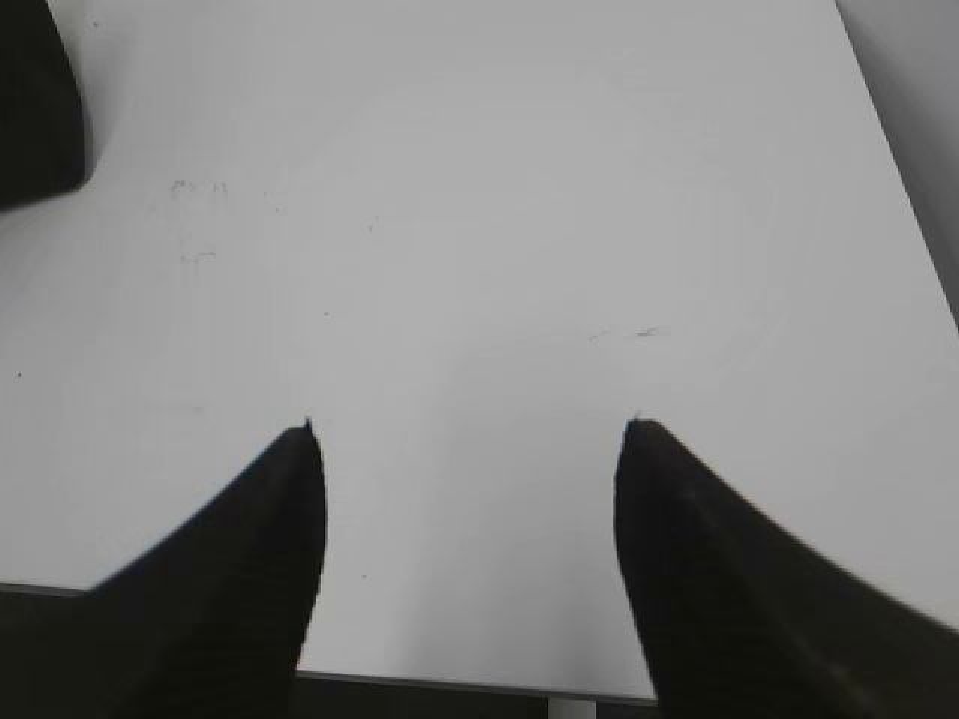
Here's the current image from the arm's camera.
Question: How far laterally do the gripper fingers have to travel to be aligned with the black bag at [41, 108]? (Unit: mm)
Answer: left: 226 mm

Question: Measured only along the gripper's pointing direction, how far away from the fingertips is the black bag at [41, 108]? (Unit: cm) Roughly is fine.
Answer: 32 cm

